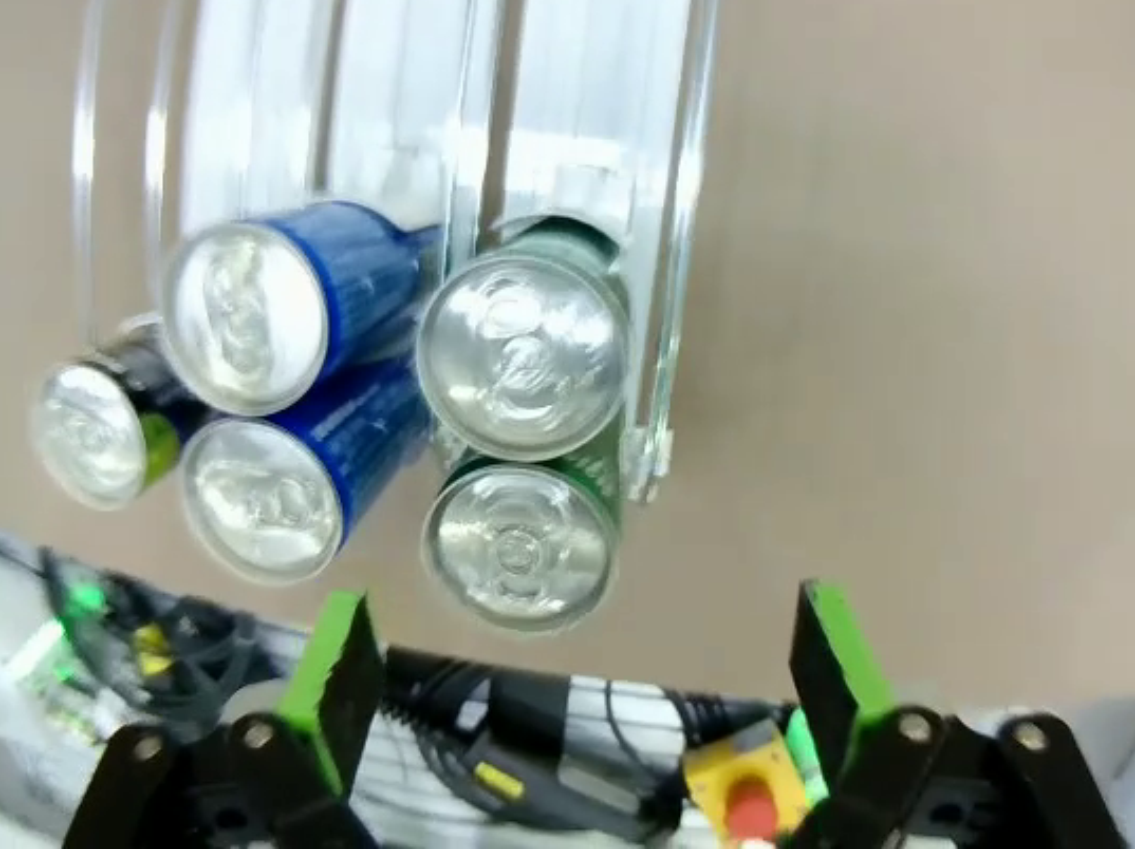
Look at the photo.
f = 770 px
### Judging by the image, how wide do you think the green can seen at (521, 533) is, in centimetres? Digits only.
4.9

